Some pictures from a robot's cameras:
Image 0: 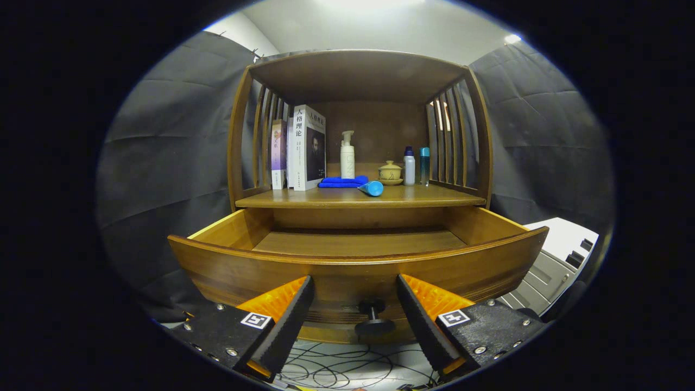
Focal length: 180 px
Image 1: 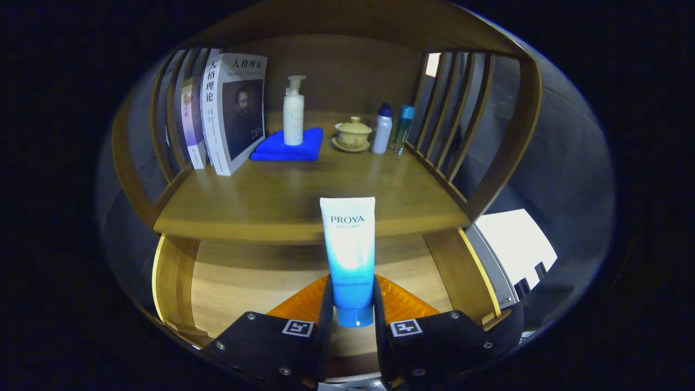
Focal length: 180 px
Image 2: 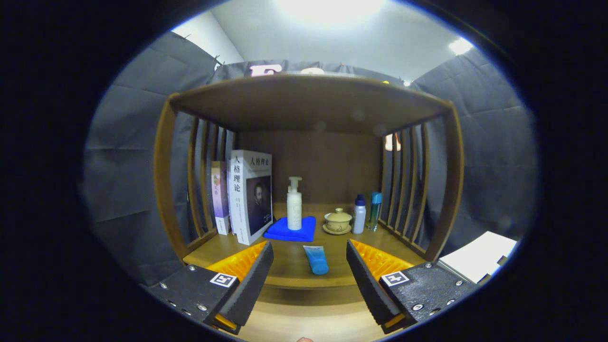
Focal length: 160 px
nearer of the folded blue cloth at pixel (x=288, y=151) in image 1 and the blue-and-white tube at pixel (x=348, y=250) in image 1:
blue-and-white tube
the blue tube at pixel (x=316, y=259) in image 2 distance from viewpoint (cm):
26.4
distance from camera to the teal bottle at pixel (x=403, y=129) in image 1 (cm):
36.9
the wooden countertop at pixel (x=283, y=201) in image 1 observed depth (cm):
23.5
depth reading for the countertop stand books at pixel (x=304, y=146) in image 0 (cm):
41.9
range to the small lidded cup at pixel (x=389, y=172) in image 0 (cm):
50.8
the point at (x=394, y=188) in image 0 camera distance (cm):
46.3
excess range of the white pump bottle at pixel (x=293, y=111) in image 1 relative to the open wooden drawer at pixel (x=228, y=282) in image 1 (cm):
7.0
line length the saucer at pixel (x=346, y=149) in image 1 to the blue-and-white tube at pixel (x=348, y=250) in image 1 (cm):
28.9
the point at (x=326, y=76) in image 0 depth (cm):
35.8
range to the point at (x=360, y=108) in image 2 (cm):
27.3
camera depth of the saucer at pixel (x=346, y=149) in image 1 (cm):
35.7
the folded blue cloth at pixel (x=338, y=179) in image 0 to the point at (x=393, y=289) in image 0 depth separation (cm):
35.6
